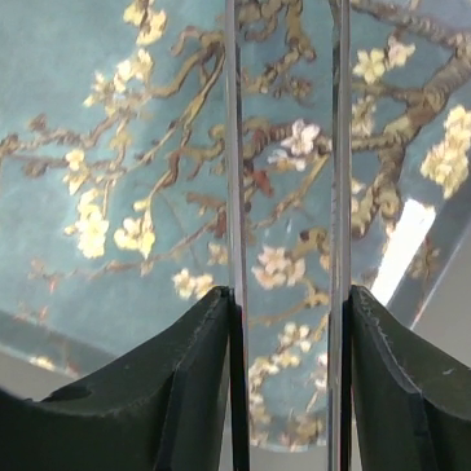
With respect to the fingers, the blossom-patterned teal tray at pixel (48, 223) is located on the left.
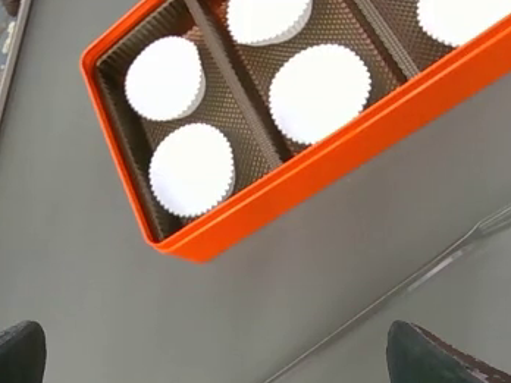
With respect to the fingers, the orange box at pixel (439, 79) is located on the right.
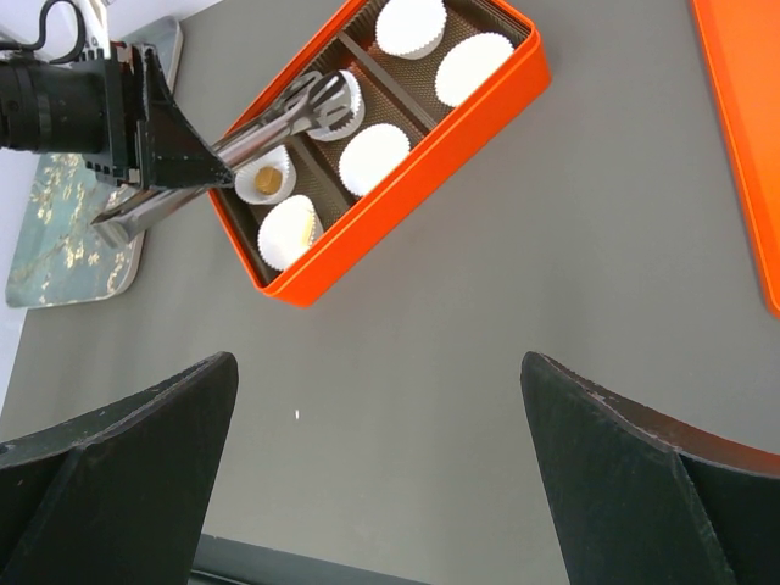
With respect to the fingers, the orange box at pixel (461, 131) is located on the right.
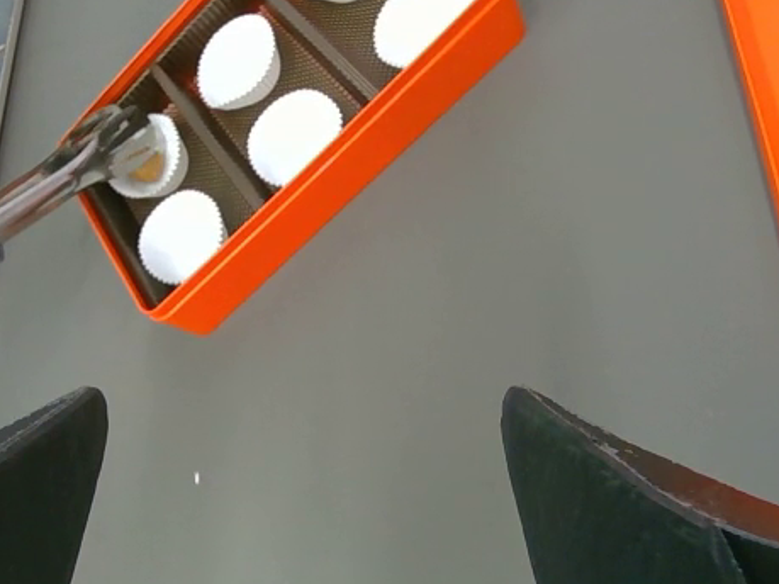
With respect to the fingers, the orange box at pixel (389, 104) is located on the right.
